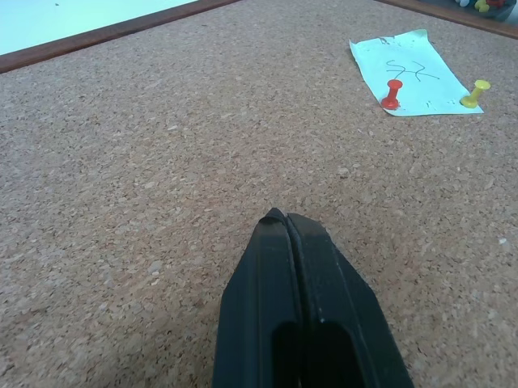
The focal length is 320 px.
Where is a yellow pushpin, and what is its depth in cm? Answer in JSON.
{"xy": [477, 92], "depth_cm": 15.6}
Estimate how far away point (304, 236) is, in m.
0.08
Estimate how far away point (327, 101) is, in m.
0.16
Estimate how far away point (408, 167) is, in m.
0.13
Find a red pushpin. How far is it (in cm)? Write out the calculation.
Pixel: (392, 92)
Opposite edges: (389, 109), (394, 79)
Size in the image = √((394 − 389)² + (109 − 79)²) = 30 px
Physical size ≈ 1.4 cm
Depth = focal length × physical size / size in the image = 320 × 1.4 / 30 = 14.9 cm
